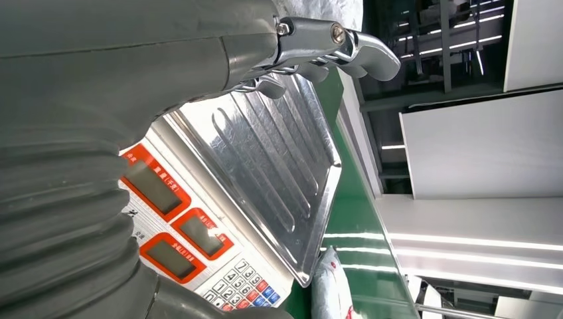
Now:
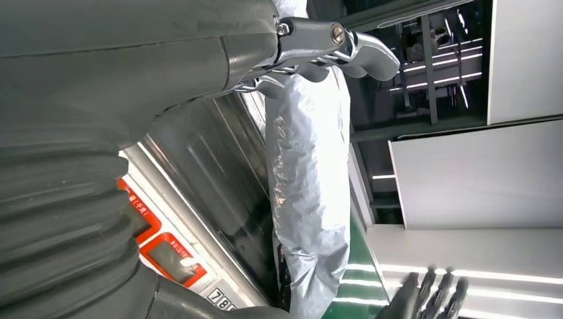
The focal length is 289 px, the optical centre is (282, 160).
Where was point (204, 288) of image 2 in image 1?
[230, 259]
